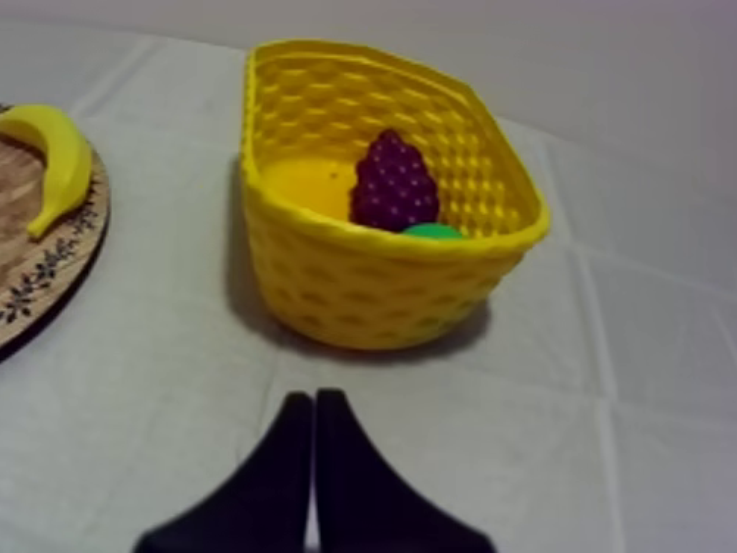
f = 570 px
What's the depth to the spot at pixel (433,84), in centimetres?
42.7cm.
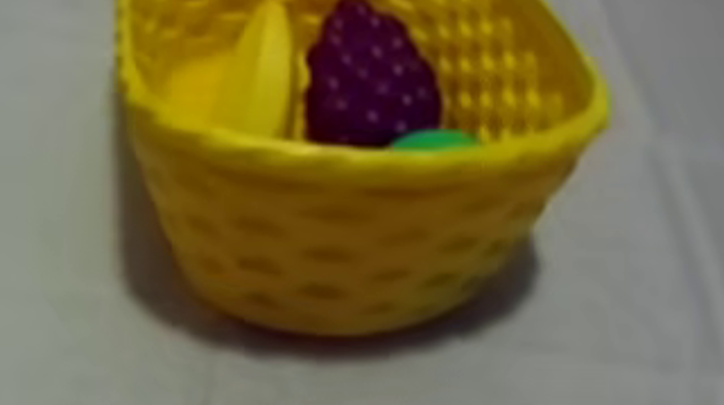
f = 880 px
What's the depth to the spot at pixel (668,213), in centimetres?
43.2cm.
